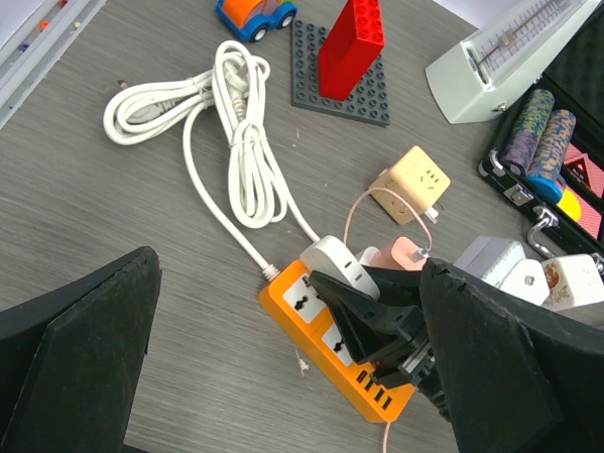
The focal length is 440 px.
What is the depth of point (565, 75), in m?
0.648
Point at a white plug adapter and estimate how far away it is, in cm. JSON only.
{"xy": [327, 258], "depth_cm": 33.0}
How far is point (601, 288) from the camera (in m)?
0.497
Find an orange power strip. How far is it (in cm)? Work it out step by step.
Pixel: (291, 304)
Endpoints: (276, 278), (400, 414)
Size in pixels = √((400 - 276)² + (414 - 278)²) = 184 px
Physical size ≈ 15.9 cm
Depth = focal length × physical size / size in pixels = 440 × 15.9 / 184 = 38.0 cm
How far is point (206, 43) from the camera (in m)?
0.490
